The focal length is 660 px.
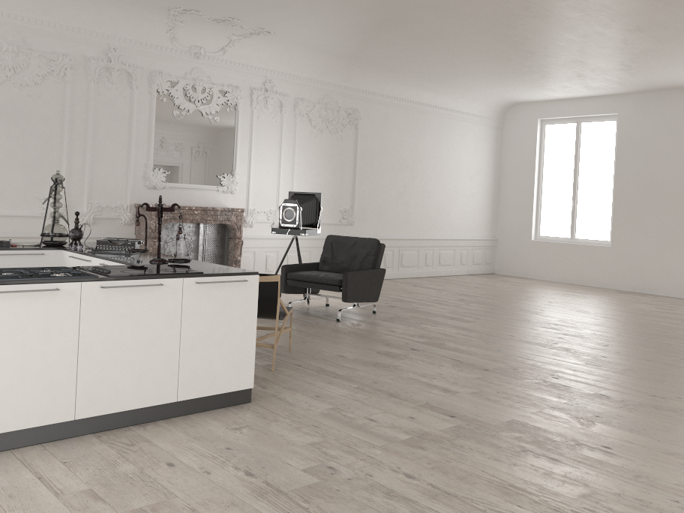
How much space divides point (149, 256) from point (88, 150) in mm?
4071

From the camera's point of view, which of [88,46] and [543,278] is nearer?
[88,46]

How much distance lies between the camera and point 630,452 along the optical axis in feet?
13.2

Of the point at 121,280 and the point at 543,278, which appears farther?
the point at 543,278

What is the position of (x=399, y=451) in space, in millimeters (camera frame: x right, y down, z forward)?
(320, 1090, 3813)

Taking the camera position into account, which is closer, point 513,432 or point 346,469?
point 346,469

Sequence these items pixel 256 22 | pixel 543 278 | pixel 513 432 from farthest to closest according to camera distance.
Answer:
pixel 543 278 > pixel 256 22 > pixel 513 432

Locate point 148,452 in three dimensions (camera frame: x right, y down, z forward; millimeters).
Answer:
(-1026, 1037, 3588)

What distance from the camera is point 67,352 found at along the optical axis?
365cm

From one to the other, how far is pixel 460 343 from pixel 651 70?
662cm

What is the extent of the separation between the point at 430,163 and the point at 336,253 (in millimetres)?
5287

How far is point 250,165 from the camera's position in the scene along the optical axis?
10.3 m

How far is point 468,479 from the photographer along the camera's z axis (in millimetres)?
3486

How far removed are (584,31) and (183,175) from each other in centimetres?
586

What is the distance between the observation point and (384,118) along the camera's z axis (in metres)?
12.3

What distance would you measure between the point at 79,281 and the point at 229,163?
6574 millimetres

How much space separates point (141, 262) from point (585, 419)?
324 centimetres

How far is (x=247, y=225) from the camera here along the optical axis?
33.9 feet

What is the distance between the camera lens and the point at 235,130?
10.1 metres

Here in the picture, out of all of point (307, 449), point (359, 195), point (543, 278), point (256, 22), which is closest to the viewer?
point (307, 449)

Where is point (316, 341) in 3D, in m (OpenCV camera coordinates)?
(-0.25, 0.84, 6.66)

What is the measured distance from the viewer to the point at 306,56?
417 inches

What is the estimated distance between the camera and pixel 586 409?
4.86 meters
